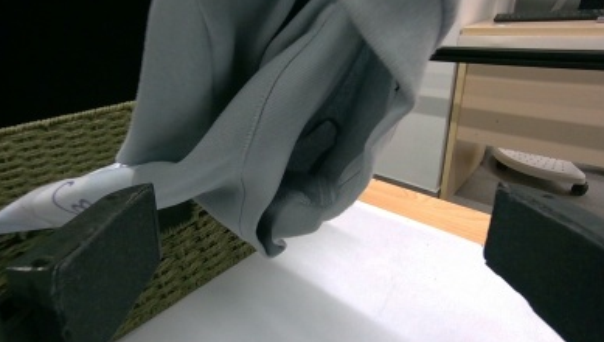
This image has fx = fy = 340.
Q1. What's the as-the-crow-flies distance from the surface at (275, 285) to the surface at (104, 134) (m)?
A1. 0.315 m

Q2. depth of the surface at (595, 148)
(Unit: m)
A2. 1.066 m

Q3. Need depth of the surface at (124, 294) from the camera. (Unit: m)
A3. 0.074 m

Q4. Identify the one closer to the camera: the surface at (561, 104) or the surface at (48, 132).
A4. the surface at (48, 132)

Q5. Quick check: how far is the surface at (561, 104) from the surface at (48, 132) (m)?
A5. 1.325 m

Q6. Need the farther of the surface at (104, 134) and the surface at (412, 125) from the camera.
A6. the surface at (412, 125)

Q7. Tell me how far into the scene the surface at (275, 285) sits, measured from the camera. (Unit: m)
A7. 0.305 m

Q8. What's the length of the vector from the surface at (124, 294) to the surface at (595, 148) (m)?
A8. 1.377 m

